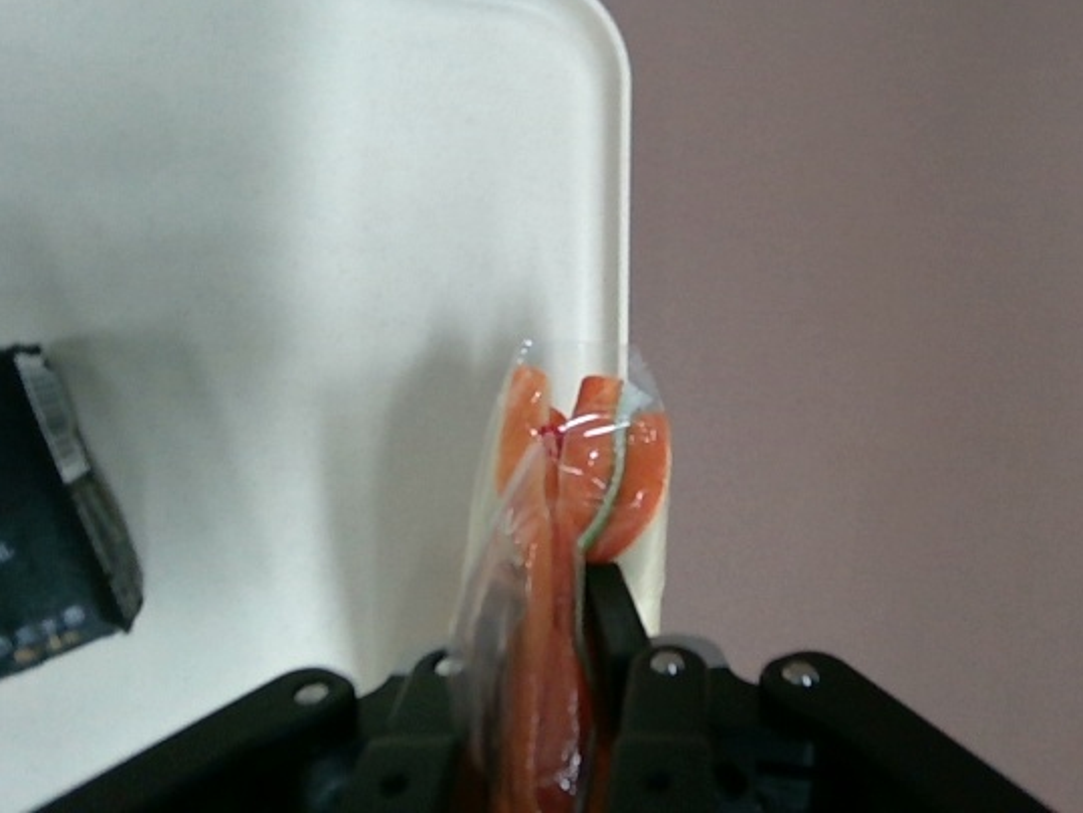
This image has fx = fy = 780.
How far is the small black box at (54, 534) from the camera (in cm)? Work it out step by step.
True span ~ 7.0 cm
Edges: (54, 367), (54, 657)
Span in the image = 657 - 367 = 290 px
Distance from the camera = focal length * true span / span in the image = 780 * 7.0 / 290 = 18.8 cm
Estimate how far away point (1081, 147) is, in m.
0.344
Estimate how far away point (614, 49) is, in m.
0.251
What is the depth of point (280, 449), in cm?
22.0
